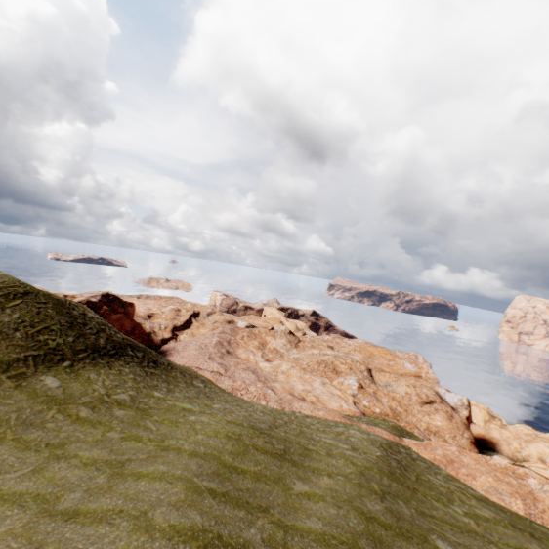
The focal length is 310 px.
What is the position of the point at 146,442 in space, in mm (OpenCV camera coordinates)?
(-6214, 8125, 15030)

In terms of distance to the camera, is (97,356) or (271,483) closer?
(271,483)

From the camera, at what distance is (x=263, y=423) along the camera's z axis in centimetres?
2258

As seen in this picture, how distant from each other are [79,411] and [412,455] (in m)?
23.9

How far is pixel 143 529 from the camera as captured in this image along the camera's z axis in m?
7.90

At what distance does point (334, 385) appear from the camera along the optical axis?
40.7 metres

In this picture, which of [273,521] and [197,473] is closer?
[273,521]

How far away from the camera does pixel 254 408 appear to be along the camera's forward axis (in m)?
27.9

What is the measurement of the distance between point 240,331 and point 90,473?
155 feet

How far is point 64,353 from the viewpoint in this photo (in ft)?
68.1

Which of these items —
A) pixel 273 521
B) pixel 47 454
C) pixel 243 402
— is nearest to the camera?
pixel 273 521

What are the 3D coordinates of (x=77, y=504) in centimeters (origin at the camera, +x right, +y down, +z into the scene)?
(-587, 688, 925)

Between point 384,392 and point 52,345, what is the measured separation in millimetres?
39852

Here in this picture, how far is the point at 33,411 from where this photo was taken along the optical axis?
15.3 m

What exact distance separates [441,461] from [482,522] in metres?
9.58

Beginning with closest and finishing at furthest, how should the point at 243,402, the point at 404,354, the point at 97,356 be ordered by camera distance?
the point at 97,356 → the point at 243,402 → the point at 404,354

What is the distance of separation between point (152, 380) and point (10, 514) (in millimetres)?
16696

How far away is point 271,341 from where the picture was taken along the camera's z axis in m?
59.2

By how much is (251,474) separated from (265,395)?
1865 centimetres

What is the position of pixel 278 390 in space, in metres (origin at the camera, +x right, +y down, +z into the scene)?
(0.43, 12.73, 34.37)

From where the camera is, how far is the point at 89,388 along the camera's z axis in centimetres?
1890

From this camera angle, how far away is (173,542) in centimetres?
739

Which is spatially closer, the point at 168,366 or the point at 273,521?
the point at 273,521
